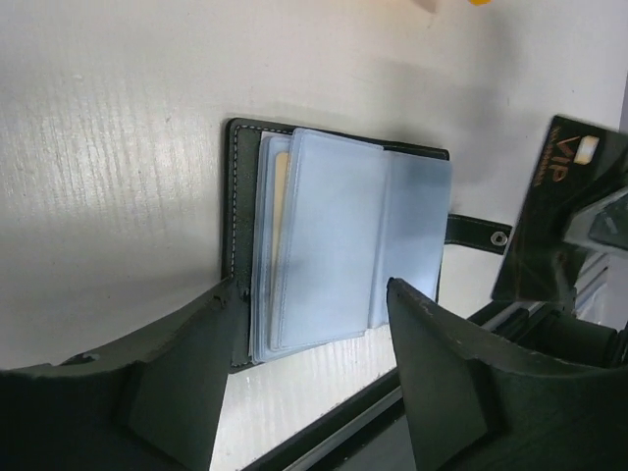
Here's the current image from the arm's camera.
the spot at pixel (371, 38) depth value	182 millimetres
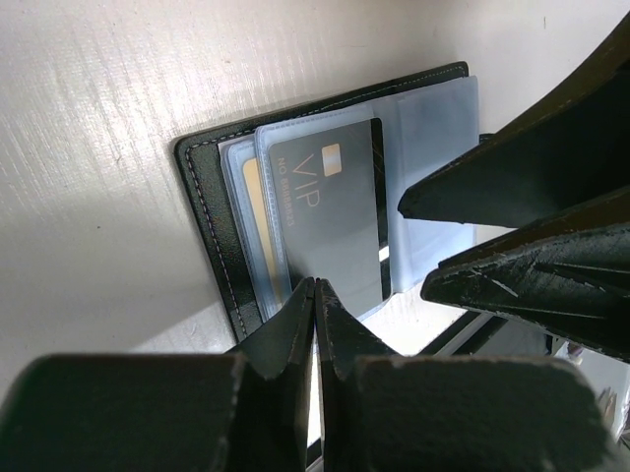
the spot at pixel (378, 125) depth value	155 millimetres
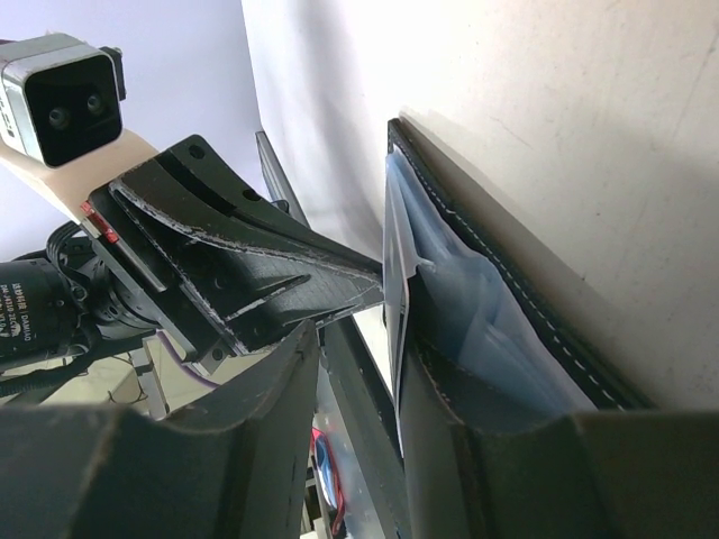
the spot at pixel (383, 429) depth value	276 millimetres
